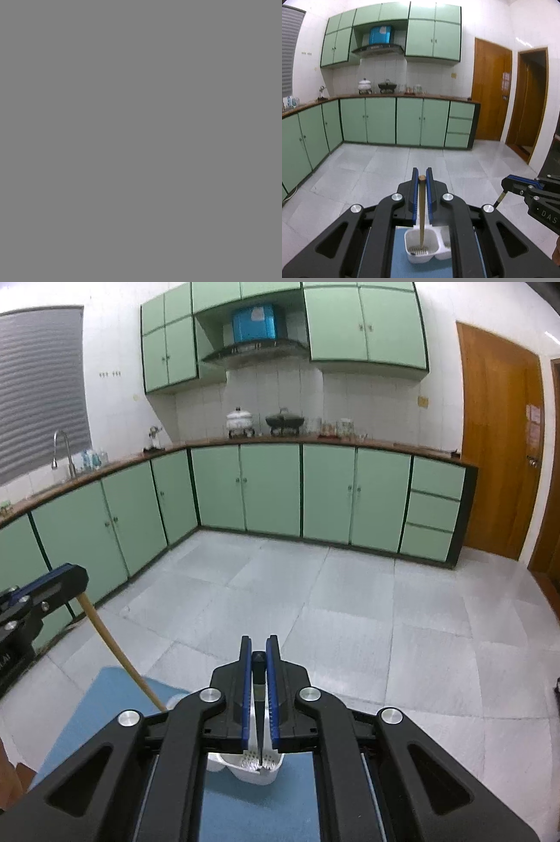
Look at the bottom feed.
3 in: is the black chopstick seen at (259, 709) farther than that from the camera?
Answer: yes
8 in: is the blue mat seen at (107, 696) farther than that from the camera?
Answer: yes
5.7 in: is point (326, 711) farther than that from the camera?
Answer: no
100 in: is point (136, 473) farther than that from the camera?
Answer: no
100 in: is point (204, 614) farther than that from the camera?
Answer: no
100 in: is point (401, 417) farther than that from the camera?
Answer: no
